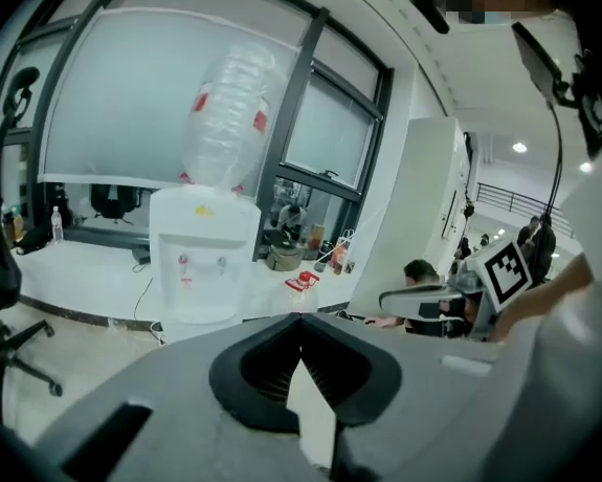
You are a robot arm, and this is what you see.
Which is more close to camera, pixel (213, 328) or pixel (285, 105)? pixel (213, 328)
How far off is pixel (377, 96) from pixel (285, 105)? No need to be exact. 1.19m
Do you think pixel (225, 312) or pixel (185, 196) is closer to the camera? pixel (185, 196)
Which is closer: pixel (288, 253), pixel (214, 206)? pixel (214, 206)
How far back from the lens is pixel (377, 96)? No need to be exact. 1.21m
